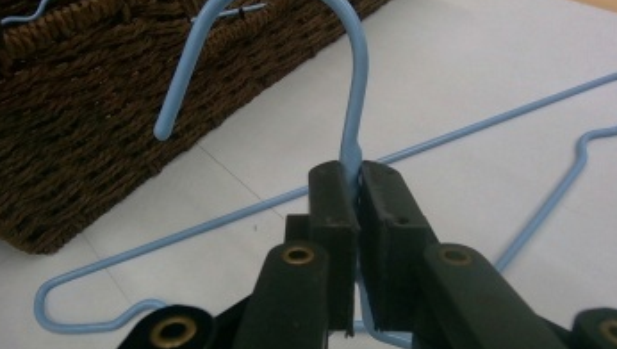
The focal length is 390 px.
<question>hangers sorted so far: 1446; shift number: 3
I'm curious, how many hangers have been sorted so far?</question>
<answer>1446 hangers</answer>
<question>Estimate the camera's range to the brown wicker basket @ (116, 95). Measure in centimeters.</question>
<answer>I'd estimate 21.4 centimeters.</answer>
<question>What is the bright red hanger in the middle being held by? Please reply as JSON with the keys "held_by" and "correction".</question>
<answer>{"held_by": "a black two-jawed gripper", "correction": "the hanger is light blue, not bright red"}</answer>
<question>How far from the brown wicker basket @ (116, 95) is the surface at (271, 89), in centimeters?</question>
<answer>I'd say 11.5 centimeters.</answer>
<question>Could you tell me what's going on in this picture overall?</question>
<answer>A black two-jawed gripper is holding a light blue clothes hanger near its hook, above a white surface. A dark brown woven basket sits at the upper left, with bits of similar blue hangers or wire showing in it.</answer>
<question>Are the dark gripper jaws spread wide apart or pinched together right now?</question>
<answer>Pinched together</answer>
